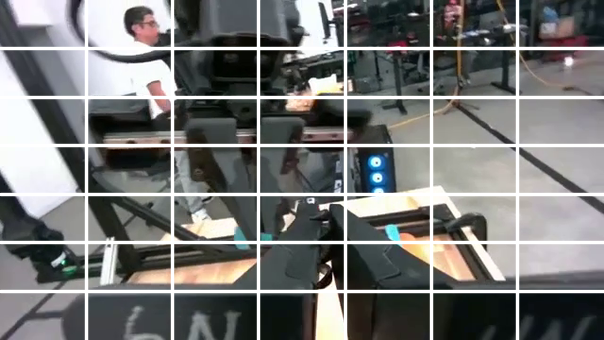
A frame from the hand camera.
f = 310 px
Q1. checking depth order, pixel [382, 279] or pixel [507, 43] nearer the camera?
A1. pixel [382, 279]

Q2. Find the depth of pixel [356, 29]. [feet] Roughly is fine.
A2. 13

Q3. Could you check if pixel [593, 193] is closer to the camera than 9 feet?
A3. yes

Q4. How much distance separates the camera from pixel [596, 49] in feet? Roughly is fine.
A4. 14

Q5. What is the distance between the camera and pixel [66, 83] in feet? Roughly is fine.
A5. 13

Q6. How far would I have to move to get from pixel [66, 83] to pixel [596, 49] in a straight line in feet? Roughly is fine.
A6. 24

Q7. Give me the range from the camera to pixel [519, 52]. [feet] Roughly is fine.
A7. 14

